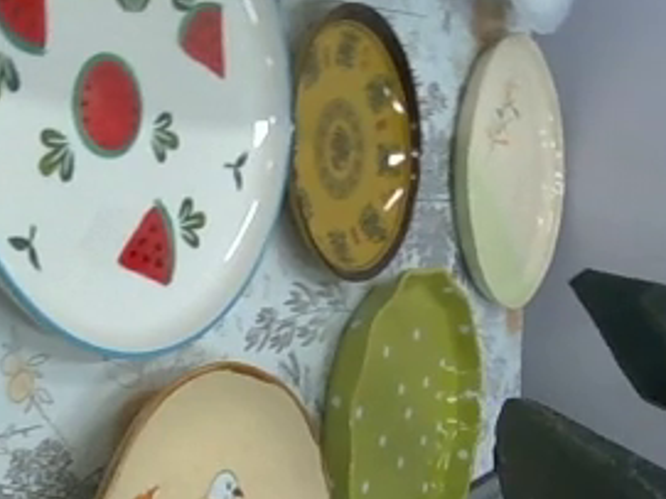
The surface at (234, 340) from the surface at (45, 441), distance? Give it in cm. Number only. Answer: 12.9
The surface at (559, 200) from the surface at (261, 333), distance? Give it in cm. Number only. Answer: 44.0
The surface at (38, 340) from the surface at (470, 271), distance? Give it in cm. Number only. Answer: 42.7
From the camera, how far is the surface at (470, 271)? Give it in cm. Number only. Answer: 72.8
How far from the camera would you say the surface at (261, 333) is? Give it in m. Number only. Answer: 0.490
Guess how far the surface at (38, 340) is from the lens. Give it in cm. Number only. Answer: 35.7
